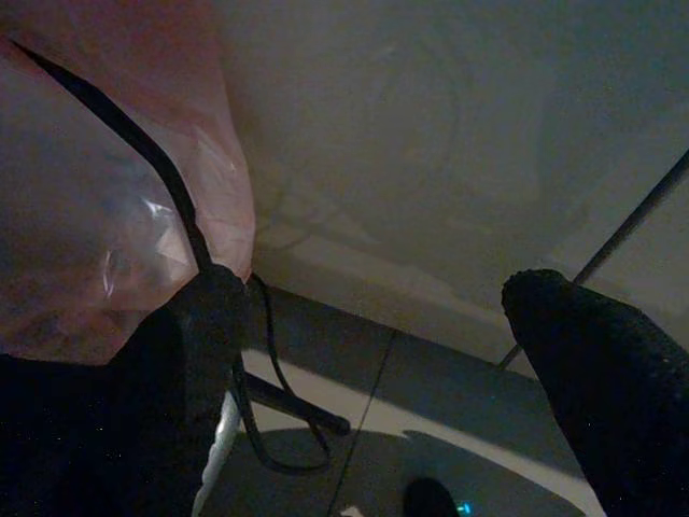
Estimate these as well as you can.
- If I drew a straight line from the spot at <191, 417> to the spot at <106, 379>, how long would it be? I need it in inches.
= 0.6
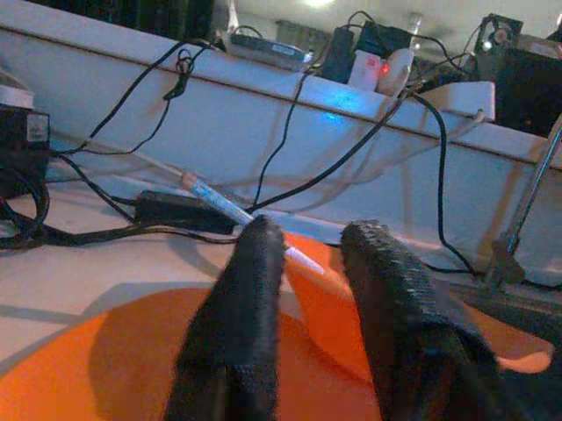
- If I drew a straight line from the spot at <491, 137> to the spot at <82, 136>, how long would it be? I need it in inches.
= 22.8
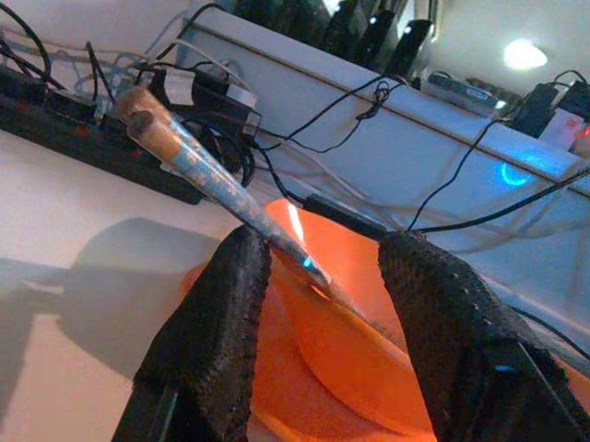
- If I drew a straight line from the spot at <356, 22> to the spot at <504, 215>, how long would it be? I need it in inches.
= 16.0
